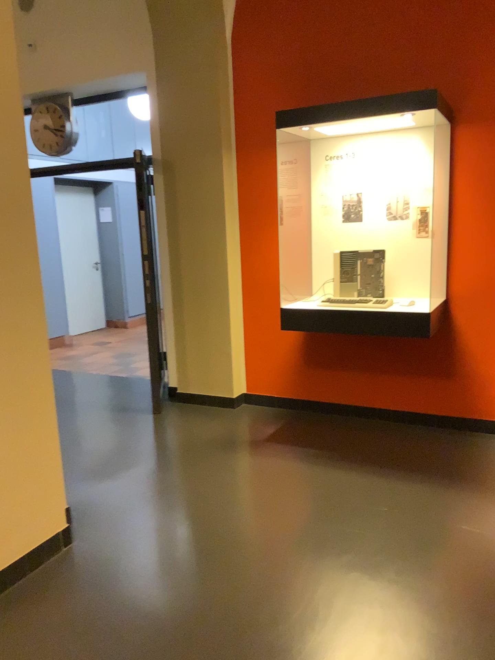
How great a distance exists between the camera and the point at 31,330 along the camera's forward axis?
2.28 meters

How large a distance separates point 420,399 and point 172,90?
9.50 ft

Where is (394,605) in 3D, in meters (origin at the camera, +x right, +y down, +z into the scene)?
(0.55, 1.04, 2.03)

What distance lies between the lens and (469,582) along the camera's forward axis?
215 cm

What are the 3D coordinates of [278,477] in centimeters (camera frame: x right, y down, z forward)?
(18, 87, 311)

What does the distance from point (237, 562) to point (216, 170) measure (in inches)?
108

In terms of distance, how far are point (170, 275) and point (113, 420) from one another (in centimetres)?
121

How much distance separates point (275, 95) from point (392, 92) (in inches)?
33.2

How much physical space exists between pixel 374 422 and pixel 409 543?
1487mm

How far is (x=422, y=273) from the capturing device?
363cm

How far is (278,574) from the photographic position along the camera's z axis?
2236 mm

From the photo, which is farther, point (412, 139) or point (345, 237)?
point (345, 237)

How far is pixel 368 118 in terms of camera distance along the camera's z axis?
318 cm

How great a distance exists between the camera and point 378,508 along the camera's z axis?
271cm

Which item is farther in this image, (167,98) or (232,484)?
(167,98)

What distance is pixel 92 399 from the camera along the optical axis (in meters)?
4.66

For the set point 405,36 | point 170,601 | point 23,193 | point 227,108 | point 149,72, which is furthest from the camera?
point 149,72

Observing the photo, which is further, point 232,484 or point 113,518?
point 232,484

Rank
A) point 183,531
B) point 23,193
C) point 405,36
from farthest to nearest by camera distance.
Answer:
point 405,36, point 183,531, point 23,193

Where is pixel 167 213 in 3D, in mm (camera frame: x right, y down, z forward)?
(-621, -857, 4332)

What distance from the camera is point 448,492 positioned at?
9.30 feet

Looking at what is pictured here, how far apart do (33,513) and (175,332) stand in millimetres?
2318

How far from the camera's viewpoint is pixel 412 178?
353 centimetres
